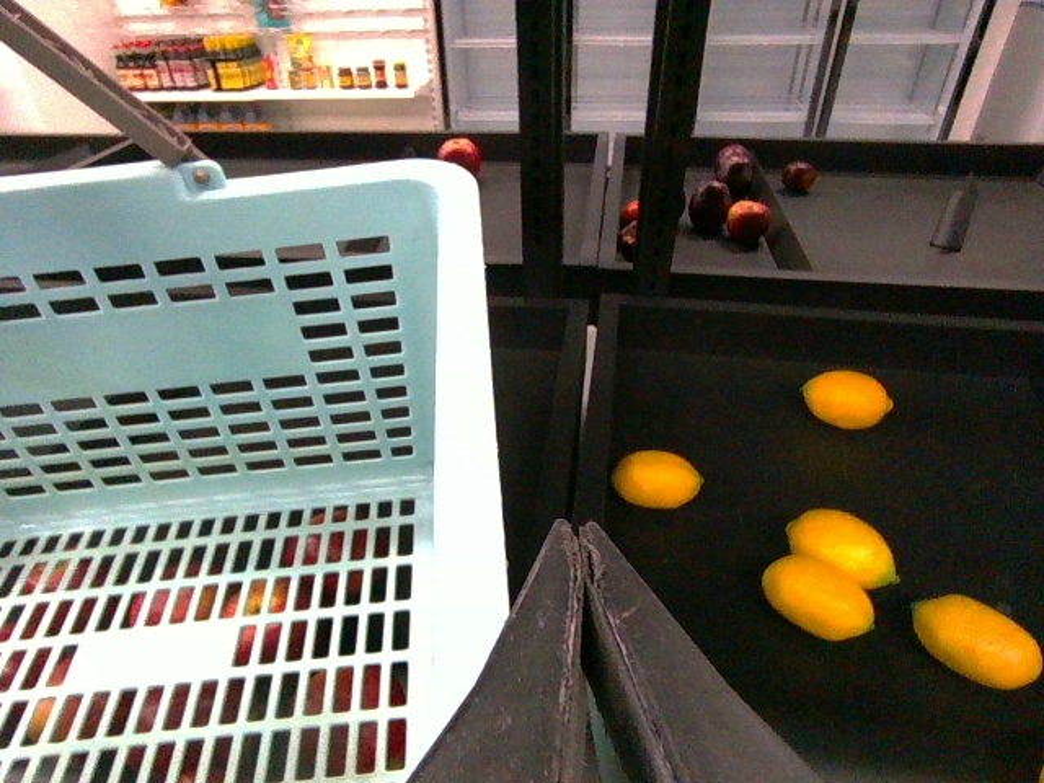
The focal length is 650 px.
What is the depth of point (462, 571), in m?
0.152
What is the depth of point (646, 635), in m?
0.073
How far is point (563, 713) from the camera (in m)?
0.063
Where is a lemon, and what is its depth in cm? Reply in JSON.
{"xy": [847, 400], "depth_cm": 72.6}
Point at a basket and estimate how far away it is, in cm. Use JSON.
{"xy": [247, 327], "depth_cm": 33.0}
